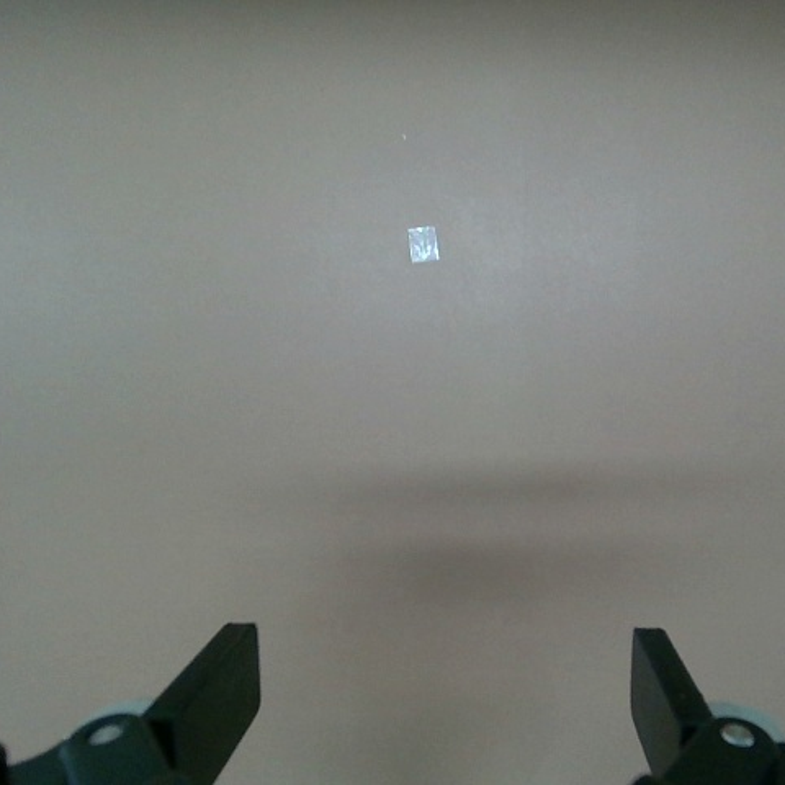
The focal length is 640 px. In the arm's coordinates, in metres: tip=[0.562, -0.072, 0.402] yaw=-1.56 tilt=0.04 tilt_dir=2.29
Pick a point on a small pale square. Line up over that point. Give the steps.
Small pale square: pixel (422, 237)
Going straight down, the gripper lands at: (490, 417)
Gap right in the image ≈ -0.057 m
Gap up in the image ≈ 0.159 m
Image right, in the arm's axes = (cos(yaw), sin(yaw)) = (cos(-1.56), sin(-1.56)) = (0.011, -1.000)
Image up, in the arm's axes = (-sin(yaw), cos(yaw)) = (1.000, 0.011)
Move = gap right * image right + gap up * image up = -0.057 * (0.011, -1.000) + 0.159 * (1.000, 0.011) = (0.158, 0.059) m
New position = tip + move = (0.562, -0.072) + (0.158, 0.059) = (0.720, -0.013) m
Distance to move = sqrt(0.158^2 + 0.059^2) = 0.169 m
Lined up already (within 0.02 m)? 0.169 >= 0.02, so no
